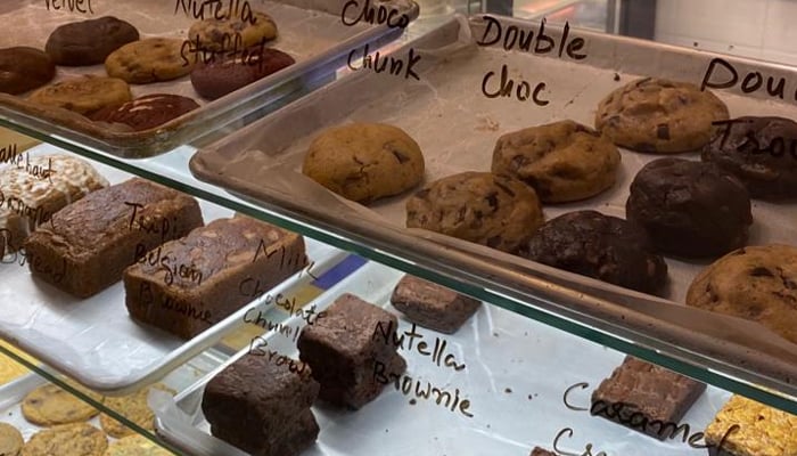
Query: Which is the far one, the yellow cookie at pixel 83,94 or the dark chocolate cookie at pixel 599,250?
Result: yellow cookie
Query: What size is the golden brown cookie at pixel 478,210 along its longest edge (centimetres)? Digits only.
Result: 8.4
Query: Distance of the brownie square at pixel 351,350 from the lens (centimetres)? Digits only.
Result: 108.1
